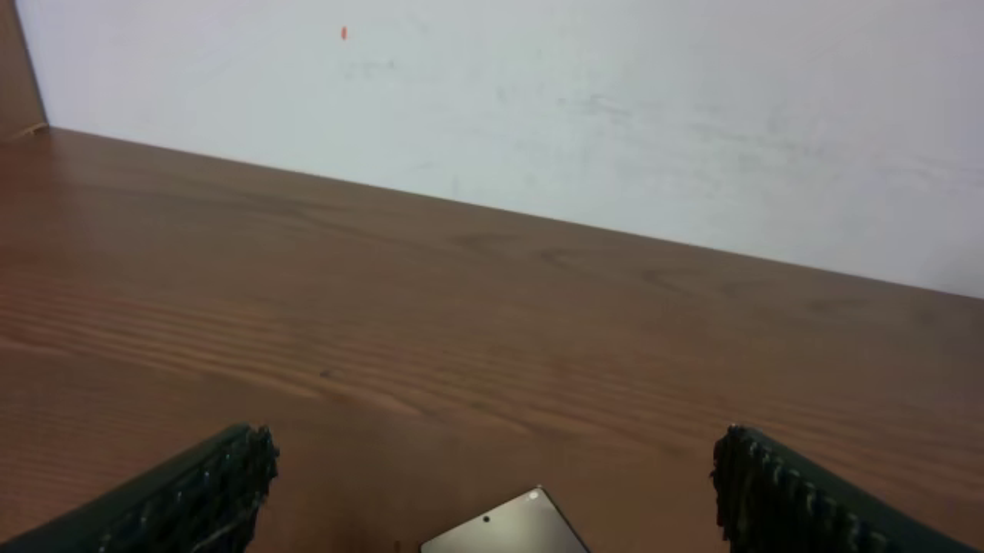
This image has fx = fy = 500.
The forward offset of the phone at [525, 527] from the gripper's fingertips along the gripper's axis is 0.101 meters.
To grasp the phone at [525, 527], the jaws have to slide right.
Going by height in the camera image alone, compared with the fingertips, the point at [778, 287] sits higher.
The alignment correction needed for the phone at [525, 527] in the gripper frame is 0.015 meters to the right and 0.155 meters down.
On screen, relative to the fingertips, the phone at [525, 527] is lower.
